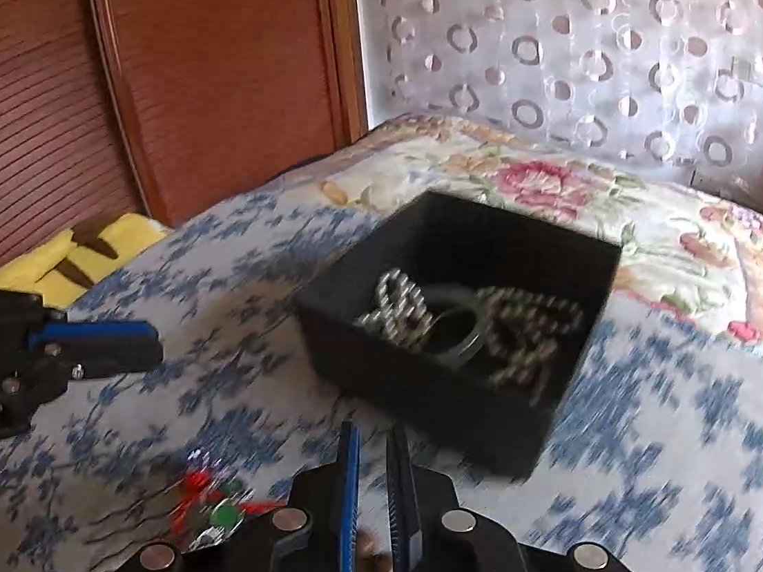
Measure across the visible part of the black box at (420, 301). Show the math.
True size ≈ 13.3 cm
Edges: (331, 264), (577, 367)
Apparent size = √((577 − 331)² + (367 − 264)²) = 267 px
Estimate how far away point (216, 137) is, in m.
0.92
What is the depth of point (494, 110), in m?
1.82
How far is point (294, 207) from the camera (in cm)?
38.4
